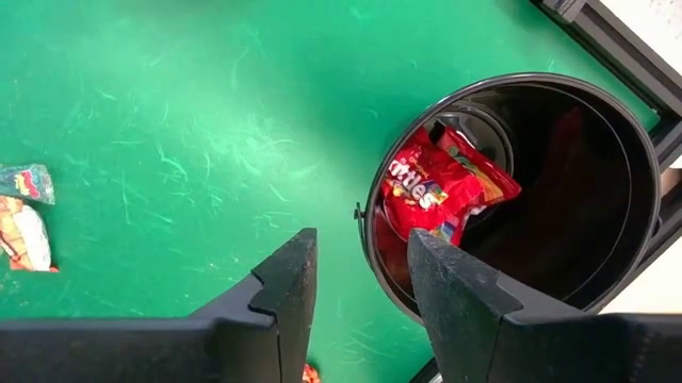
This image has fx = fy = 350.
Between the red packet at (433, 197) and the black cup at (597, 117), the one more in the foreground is the black cup.
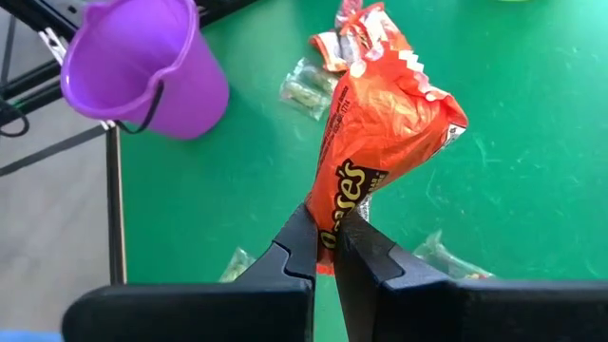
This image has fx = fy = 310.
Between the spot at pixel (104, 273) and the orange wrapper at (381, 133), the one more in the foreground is the orange wrapper at (381, 133).
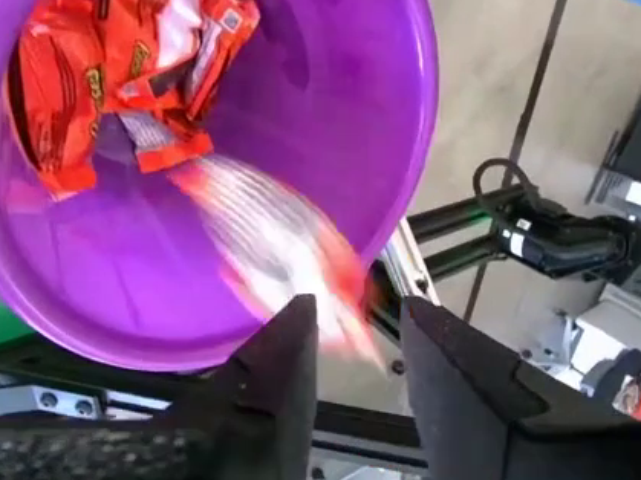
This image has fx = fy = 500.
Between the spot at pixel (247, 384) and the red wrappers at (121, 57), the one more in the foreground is the spot at pixel (247, 384).
